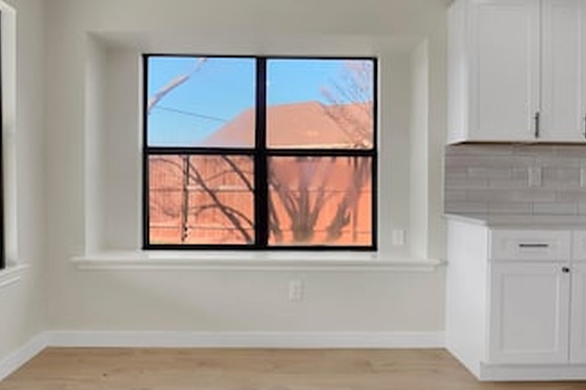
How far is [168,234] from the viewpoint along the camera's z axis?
142 inches

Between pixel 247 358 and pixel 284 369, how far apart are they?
0.28m

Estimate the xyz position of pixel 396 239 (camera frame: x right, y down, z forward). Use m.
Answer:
(0.75, 0.32, 3.56)

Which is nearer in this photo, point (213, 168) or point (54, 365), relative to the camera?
point (54, 365)

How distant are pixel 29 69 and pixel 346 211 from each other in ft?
7.63

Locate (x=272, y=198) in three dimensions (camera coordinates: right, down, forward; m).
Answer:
(-0.16, 0.02, 3.64)

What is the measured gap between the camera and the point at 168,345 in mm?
3172

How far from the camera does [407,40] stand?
3.25 m

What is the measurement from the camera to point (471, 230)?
2917 millimetres

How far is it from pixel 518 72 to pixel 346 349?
204 cm

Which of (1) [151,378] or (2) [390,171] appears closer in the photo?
(1) [151,378]

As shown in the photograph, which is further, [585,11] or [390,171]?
[390,171]

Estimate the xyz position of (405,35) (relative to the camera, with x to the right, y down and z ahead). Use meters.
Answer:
(0.74, -1.06, 3.19)

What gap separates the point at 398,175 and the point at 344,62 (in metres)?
0.95

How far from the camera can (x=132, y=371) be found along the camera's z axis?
9.17 ft

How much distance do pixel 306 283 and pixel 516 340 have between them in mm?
1269

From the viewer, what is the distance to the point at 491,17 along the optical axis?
2.92 meters

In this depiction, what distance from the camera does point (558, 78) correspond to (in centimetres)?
296

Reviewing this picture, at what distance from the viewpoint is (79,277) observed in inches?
124

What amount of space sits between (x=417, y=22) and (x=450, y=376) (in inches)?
86.8

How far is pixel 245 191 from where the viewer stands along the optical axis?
363cm
